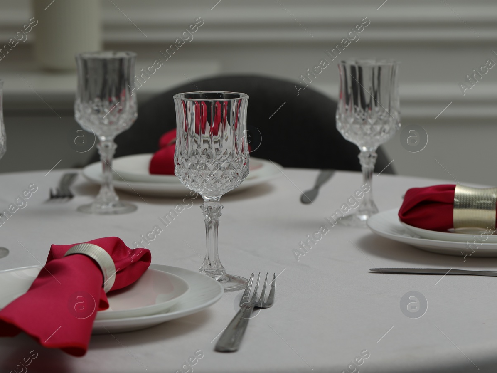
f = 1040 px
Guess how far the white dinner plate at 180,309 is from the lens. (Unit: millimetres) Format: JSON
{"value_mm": 956}
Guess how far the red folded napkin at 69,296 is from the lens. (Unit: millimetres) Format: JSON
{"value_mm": 915}
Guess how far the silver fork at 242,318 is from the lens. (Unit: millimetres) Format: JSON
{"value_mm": 979}
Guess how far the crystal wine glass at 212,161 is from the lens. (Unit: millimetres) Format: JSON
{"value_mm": 1079}
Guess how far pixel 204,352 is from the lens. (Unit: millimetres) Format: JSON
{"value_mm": 906}
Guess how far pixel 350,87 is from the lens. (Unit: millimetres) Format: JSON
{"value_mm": 1356}
